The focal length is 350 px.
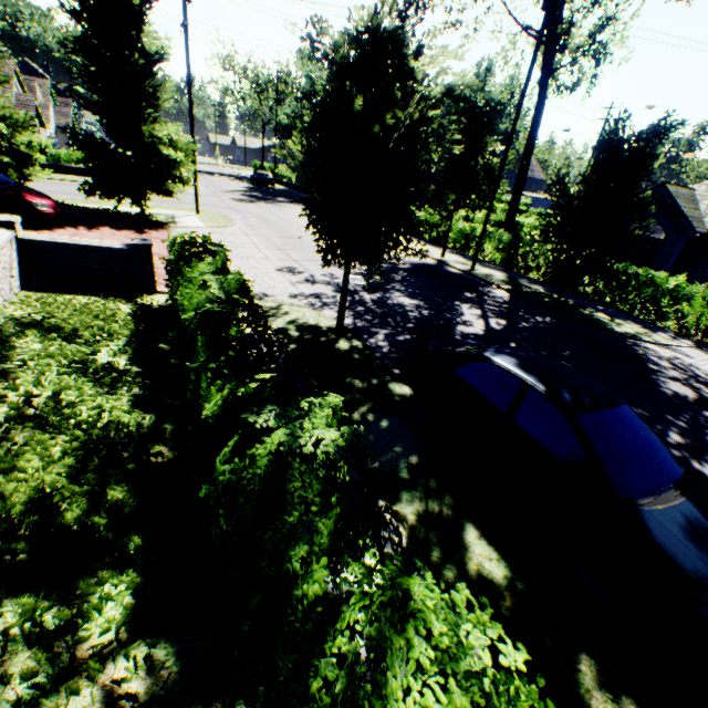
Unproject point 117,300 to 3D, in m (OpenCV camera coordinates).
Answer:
(-5.43, -1.23, 8.14)

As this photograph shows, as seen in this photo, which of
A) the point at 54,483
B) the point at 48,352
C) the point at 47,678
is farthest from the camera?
the point at 48,352

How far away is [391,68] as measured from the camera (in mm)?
6004

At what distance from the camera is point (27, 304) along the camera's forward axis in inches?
273

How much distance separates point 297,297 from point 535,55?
43.7 ft

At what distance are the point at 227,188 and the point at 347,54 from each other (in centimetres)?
3585

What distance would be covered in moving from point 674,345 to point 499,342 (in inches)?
261

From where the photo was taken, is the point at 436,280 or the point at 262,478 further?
the point at 436,280

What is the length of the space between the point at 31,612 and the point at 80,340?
15.9 ft

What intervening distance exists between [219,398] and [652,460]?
487 centimetres

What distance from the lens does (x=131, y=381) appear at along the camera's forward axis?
521 centimetres

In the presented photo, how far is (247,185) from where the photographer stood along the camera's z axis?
4397 cm

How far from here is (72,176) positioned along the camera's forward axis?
2819 cm

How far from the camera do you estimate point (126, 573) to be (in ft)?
9.53

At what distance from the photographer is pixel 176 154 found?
52.6 feet

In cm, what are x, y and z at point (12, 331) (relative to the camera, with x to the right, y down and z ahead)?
(-396, -26, 411)

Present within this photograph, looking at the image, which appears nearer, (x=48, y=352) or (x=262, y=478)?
(x=262, y=478)

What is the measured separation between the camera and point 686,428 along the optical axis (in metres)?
7.30

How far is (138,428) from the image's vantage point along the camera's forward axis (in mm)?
4605

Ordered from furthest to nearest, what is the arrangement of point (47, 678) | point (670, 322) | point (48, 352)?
point (670, 322), point (48, 352), point (47, 678)

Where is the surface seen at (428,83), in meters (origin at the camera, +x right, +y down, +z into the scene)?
(1.24, -4.50, 5.89)

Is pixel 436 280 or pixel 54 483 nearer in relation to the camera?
pixel 54 483

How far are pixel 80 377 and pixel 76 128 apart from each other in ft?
202
